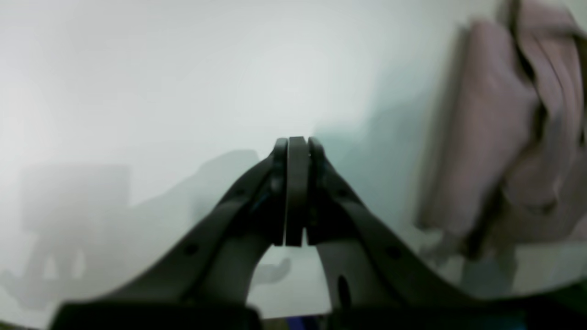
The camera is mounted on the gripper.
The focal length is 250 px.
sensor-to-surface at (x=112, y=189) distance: 12.5 centimeters
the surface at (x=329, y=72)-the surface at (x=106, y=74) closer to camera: The surface at (x=106, y=74)
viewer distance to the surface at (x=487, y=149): 17.4 centimeters
